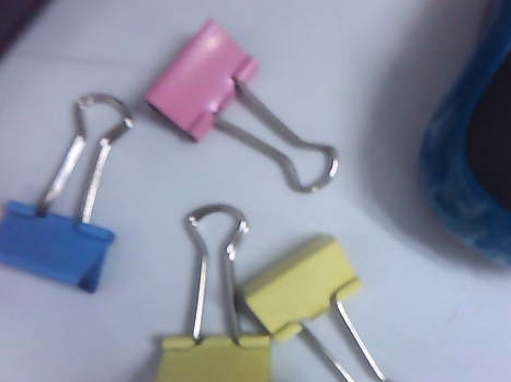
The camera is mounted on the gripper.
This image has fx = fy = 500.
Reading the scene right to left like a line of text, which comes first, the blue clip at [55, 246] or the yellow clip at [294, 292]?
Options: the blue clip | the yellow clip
the yellow clip
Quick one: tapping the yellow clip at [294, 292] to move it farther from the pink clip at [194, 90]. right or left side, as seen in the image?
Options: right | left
left
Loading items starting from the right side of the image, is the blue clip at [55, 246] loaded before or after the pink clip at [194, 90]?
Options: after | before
after
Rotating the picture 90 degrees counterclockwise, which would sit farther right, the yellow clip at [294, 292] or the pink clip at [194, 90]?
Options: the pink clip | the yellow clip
the yellow clip
